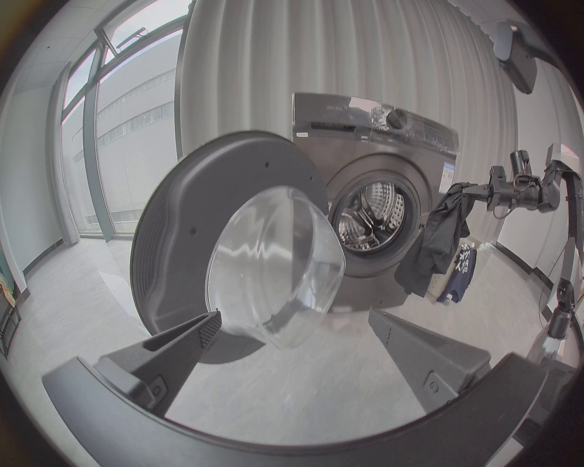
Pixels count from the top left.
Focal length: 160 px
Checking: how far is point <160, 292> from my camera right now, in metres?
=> 0.128 m
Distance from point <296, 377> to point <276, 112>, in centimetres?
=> 122.7 cm
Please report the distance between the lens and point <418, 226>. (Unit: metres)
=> 0.489 m
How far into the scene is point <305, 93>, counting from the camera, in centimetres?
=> 32.9 cm
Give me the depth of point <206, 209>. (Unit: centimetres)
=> 15.3 cm
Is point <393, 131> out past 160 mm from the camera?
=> yes
